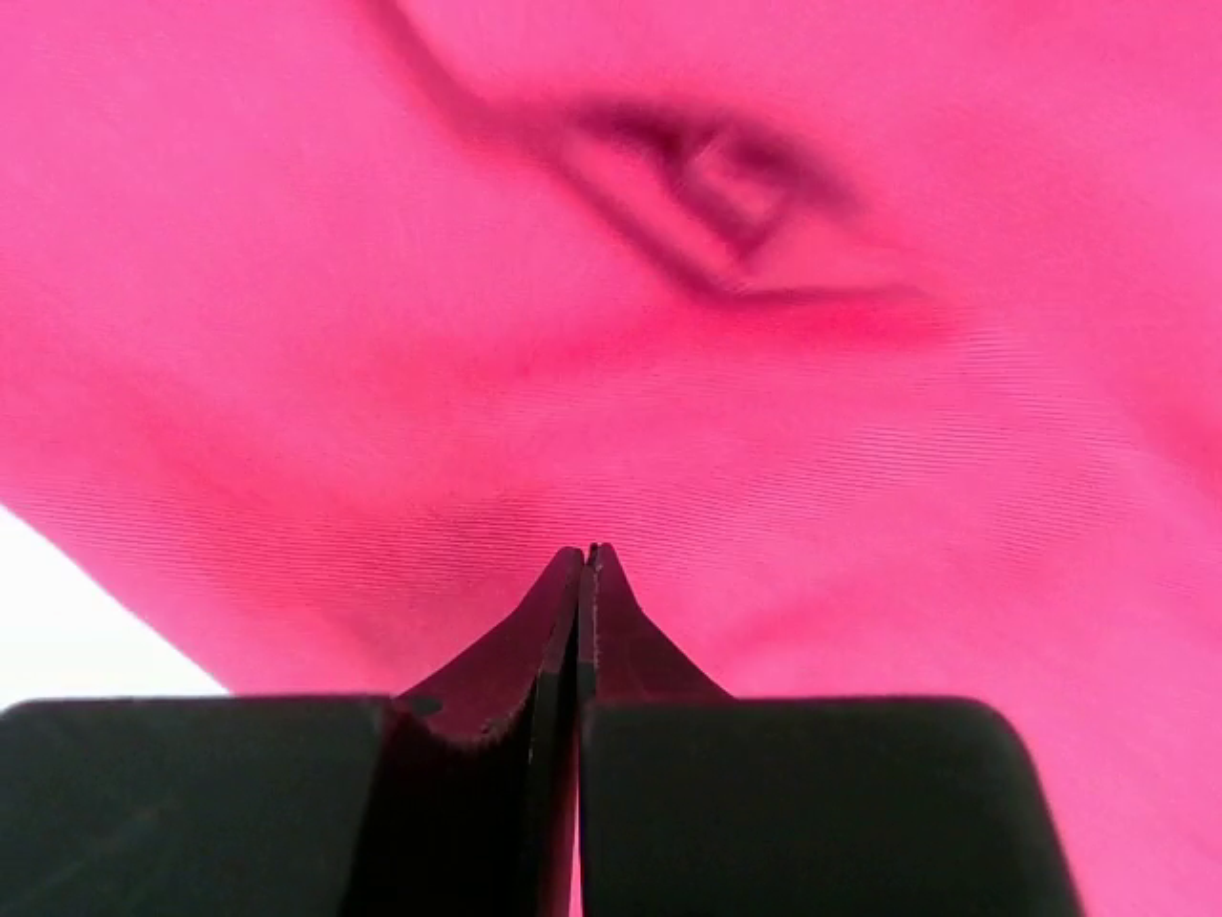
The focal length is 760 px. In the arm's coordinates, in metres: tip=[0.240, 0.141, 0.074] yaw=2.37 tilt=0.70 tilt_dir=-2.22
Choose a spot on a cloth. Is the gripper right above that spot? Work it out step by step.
Cloth: pixel (333, 367)
Where the gripper would land: (616, 501)
Offset right in the picture ≈ -0.076 m
Offset up in the picture ≈ 0.036 m
Picture right, in the arm's axes = (cos(yaw), sin(yaw)) = (cos(2.37), sin(2.37)) = (-0.717, 0.697)
Picture up, in the arm's axes = (-sin(yaw), cos(yaw)) = (-0.697, -0.717)
Move = offset right * picture right + offset up * picture up = -0.076 * (-0.717, 0.697) + 0.036 * (-0.697, -0.717) = (0.029, -0.079) m
Goal = tip + move = (0.240, 0.141) + (0.029, -0.079) = (0.269, 0.062) m
Length of the move = sqrt(0.029^2 + (-0.079)^2) = 0.084 m
Lined up (within 0.02 m)? 0.084 >= 0.02, so no
